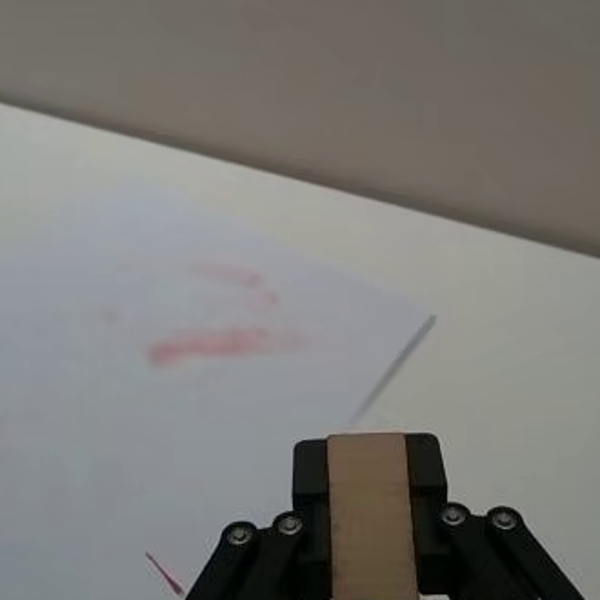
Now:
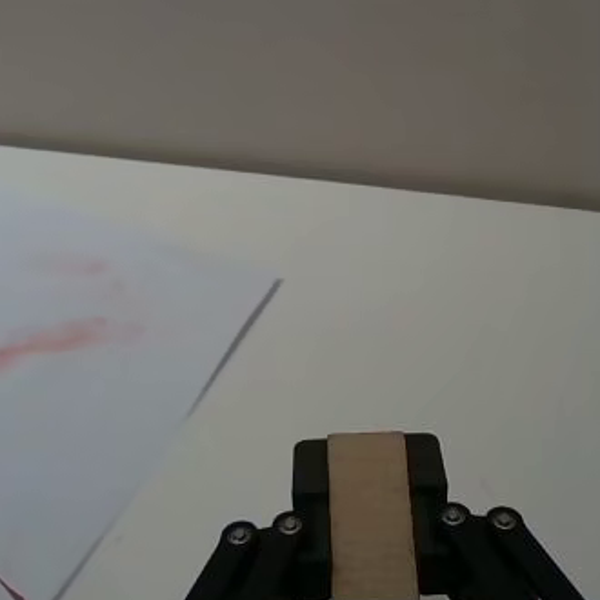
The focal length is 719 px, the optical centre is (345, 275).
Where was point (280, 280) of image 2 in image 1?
[434, 317]
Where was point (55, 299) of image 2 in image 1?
[216, 306]
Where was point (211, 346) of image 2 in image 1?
[365, 373]
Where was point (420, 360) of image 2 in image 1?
[575, 417]
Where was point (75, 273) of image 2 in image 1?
[236, 284]
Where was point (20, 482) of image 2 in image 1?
[177, 476]
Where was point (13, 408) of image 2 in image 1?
[173, 404]
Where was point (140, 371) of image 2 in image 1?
[295, 387]
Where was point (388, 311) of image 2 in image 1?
[542, 364]
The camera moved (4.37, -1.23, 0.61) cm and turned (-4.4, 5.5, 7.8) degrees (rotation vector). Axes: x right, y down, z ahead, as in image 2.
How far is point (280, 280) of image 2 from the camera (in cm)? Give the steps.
Match in image 1: (434, 317)
Lens distortion: small
Without the rotation = (434, 317) rotated by (4.4, -5.5, -7.8) degrees = (366, 254)
Shift in x = 366 - 280 = 86 px
Pixels from centre = 366 - 345 = 21 px
Depth = (focal length * move right - pixels from centre * move ahead) / shift = (719 * 4.37 - 21 * 0.61) / 86 = (3142.03 - 12.81) / 86 = 3129.22 / 86 = 36.4 cm
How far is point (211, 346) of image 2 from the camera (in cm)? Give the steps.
Match in image 1: (365, 373)
Lens distortion: small
Without the rotation = (365, 373) rotated by (4.4, -5.5, -7.8) degrees = (305, 319)
Shift in x = 305 - 211 = 94 px
Pixels from centre = 305 - 345 = -40 px
Depth = (focal length * move right - pixels from centre * move ahead) / shift = (719 * 4.37 - (-40) * 0.61) / 94 = (3142.03 - (-24.4)) / 94 = 3166.43 / 94 = 33.7 cm
